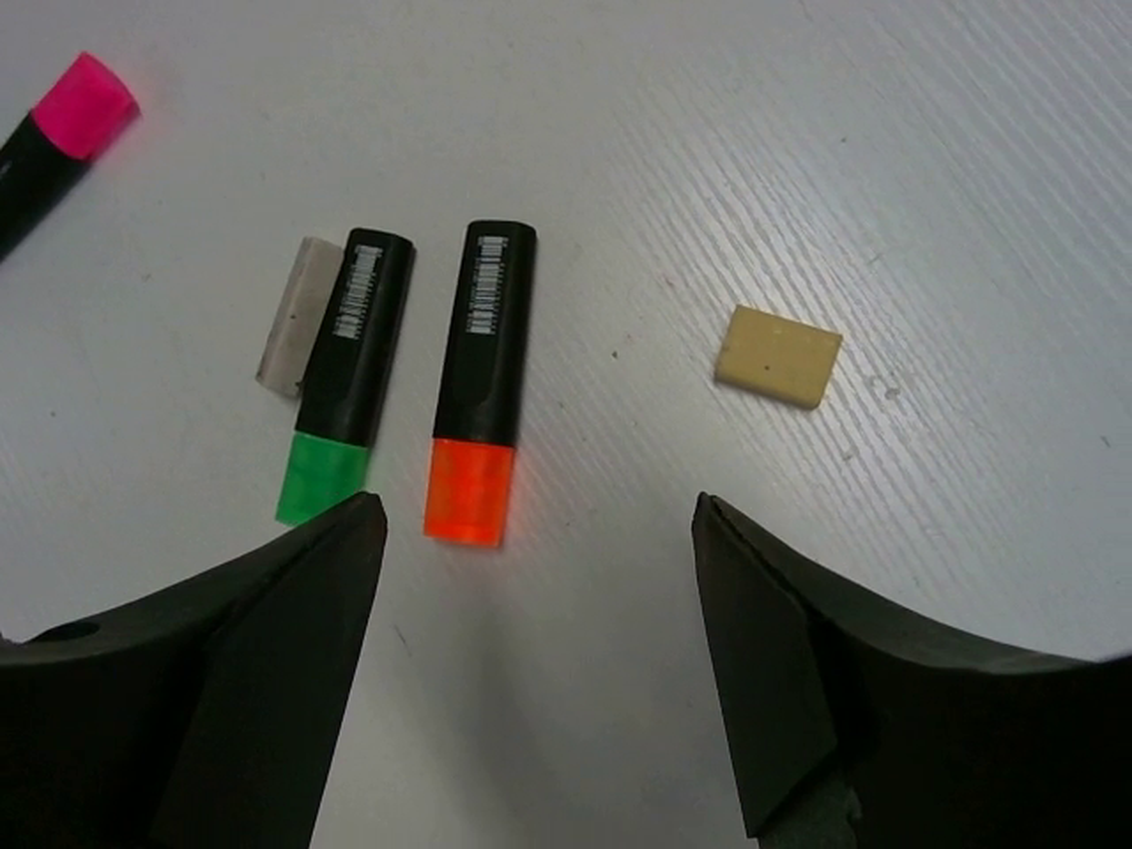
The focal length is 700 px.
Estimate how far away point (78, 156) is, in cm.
27.1
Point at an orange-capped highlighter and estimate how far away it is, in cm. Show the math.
Position in the image: (481, 384)
Opposite edges: (461, 541), (503, 222)
Apparent size = sqrt((503 - 461)^2 + (541 - 222)^2) = 322 px
Physical size ≈ 10.4 cm
Distance from the camera = focal length * physical size / apparent size = 700 * 10.4 / 322 = 22.6 cm
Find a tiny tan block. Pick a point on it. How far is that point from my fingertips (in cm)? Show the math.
Where the fingertips would meet: at (537, 512), depth ≈ 14.9 cm
Tiny tan block: at (775, 358), depth ≈ 20.4 cm
Forward = object depth - fingertip depth = 20.4 - 14.9 = 5.5 cm
Right of the fingertips ≈ 6.8 cm
Down from the fingertips ≈ -3.9 cm
Straight-line distance = sqrt(forward^2 + right^2 + down^2) = sqrt(5.5^2 + 6.8^2 + (-3.9)^2) = 9.6 cm
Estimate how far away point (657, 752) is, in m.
0.22
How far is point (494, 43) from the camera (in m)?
0.24
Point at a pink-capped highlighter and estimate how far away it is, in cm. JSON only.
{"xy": [89, 107], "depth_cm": 26.4}
